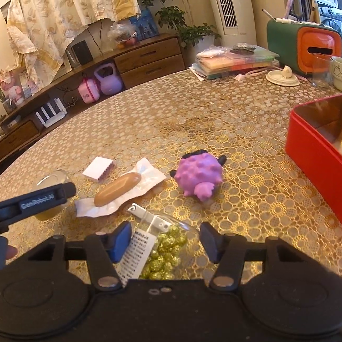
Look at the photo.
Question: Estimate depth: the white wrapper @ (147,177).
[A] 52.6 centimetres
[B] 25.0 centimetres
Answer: B

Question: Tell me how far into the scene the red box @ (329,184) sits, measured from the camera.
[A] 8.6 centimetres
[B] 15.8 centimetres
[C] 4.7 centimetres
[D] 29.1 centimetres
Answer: B

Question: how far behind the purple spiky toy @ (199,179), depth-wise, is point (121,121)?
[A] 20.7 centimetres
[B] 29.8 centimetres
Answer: A

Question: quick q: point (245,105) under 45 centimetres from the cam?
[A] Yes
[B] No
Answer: A

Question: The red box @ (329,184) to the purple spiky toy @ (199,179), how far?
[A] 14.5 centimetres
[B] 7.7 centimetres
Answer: A

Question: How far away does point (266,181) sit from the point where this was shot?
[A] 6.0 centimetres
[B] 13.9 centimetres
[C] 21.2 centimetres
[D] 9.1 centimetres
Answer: C

